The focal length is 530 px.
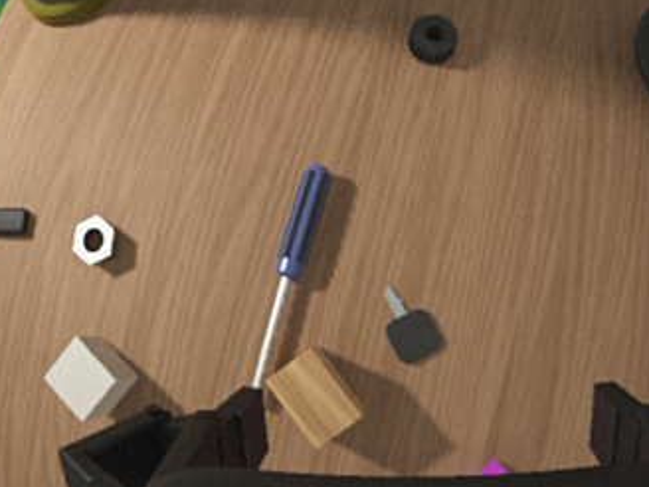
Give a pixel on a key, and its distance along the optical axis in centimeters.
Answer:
[410,331], 30.3 centimeters

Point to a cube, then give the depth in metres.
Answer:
[90,377], 0.276 metres

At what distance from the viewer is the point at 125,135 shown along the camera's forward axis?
1.100 feet

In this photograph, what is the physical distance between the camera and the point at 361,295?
0.311m

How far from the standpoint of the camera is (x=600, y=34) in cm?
33.3

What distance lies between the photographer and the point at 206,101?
33.6 cm

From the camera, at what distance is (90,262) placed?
308 mm

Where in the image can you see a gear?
(438, 32)

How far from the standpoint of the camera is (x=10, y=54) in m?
0.352

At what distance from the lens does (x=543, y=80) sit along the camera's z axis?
1.078 ft

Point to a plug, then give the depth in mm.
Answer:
(0,220), 321 mm

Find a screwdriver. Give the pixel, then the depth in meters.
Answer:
(295,250), 0.301 meters

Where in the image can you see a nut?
[88, 238]
